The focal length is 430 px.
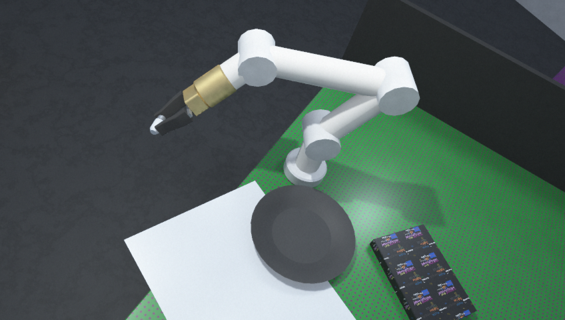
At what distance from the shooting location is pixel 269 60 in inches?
32.72

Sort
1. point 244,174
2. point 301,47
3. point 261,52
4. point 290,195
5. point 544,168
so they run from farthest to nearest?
point 301,47 > point 244,174 > point 544,168 > point 290,195 > point 261,52

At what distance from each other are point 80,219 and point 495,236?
4.240 ft

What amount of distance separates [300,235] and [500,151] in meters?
0.712

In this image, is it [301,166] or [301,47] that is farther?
[301,47]

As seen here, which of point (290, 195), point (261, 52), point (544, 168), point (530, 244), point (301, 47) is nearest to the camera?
point (261, 52)

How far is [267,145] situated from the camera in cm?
189.4

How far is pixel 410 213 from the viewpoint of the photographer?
1072mm

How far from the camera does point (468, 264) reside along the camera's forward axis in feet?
3.357

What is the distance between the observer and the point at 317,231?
38.21 inches

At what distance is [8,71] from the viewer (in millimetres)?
1791

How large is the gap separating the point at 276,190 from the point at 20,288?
0.909 metres

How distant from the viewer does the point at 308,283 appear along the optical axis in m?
0.872

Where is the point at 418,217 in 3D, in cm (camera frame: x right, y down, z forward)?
(33.4, 14.0, 107.1)

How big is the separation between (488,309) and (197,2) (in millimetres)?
2071

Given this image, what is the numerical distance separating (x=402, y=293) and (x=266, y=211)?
33.5 centimetres

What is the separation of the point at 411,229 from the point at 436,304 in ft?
0.578

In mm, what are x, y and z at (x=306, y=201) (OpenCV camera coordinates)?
(56, 96, 1004)

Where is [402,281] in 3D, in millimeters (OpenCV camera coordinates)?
(256, 259, 925)

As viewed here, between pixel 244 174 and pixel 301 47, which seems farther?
pixel 301 47

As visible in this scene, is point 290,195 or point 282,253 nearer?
point 282,253

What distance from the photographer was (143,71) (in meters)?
1.978

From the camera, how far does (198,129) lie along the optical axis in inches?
72.95
